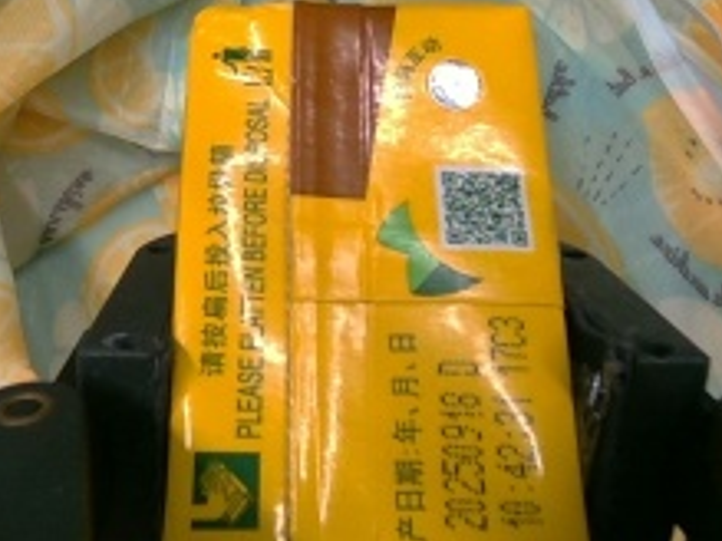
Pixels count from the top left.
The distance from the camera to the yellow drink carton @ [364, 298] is 79 mm.
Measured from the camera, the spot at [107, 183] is 167 mm away.
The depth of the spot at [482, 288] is 81 mm.
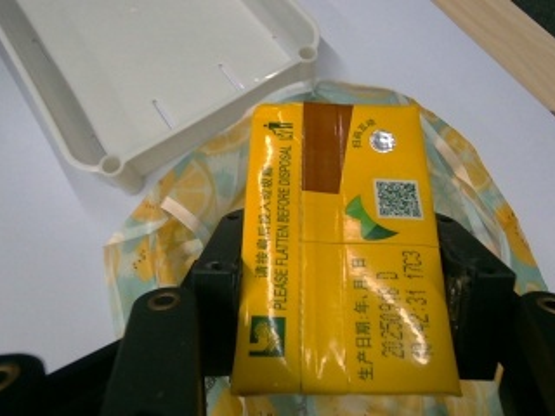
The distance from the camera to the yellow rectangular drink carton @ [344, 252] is 78 mm.
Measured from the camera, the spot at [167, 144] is 269 mm away.
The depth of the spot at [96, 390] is 65 mm.
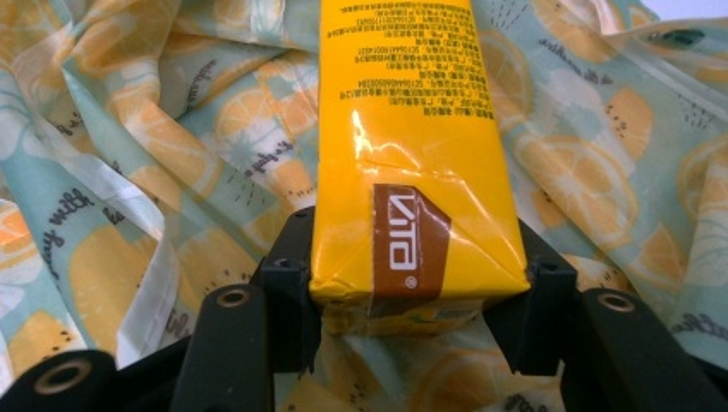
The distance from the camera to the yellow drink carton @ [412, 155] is 68 mm.
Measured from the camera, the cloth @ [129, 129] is 105 mm away.
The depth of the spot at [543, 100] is 138 mm.
